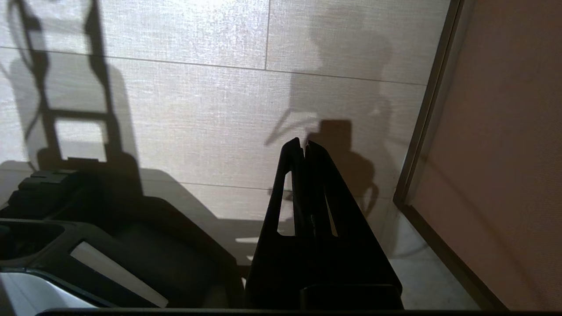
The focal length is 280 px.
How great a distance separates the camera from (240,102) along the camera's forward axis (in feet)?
1.434

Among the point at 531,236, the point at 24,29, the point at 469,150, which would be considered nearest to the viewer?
the point at 531,236

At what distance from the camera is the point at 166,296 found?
327 mm

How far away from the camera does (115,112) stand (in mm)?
439

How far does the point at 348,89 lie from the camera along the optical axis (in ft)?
1.415

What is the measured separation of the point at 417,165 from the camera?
0.435 m

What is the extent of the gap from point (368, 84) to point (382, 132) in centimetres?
8.1

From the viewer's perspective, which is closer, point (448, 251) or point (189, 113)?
point (448, 251)

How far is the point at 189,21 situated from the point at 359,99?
272mm

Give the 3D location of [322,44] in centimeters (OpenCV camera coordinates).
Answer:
(6.0, -16.5, 40.9)

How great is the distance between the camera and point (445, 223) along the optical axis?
1.218ft

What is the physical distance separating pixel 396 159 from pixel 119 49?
460 millimetres

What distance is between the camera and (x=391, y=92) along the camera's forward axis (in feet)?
1.424

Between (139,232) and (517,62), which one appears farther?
(139,232)

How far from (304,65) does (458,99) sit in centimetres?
21.3

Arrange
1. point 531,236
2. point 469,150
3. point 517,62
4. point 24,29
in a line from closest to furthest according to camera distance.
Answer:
point 531,236, point 517,62, point 469,150, point 24,29

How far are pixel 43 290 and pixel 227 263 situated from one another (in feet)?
1.060

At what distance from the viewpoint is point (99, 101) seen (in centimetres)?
43.2

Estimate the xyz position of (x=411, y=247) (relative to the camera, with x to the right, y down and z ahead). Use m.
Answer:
(0.249, 0.169, 0.538)

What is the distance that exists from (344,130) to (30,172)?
0.525 m

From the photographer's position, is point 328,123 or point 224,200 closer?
point 328,123

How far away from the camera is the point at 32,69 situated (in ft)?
1.356

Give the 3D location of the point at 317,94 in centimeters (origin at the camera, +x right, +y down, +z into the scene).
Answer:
(5.6, -9.8, 43.4)
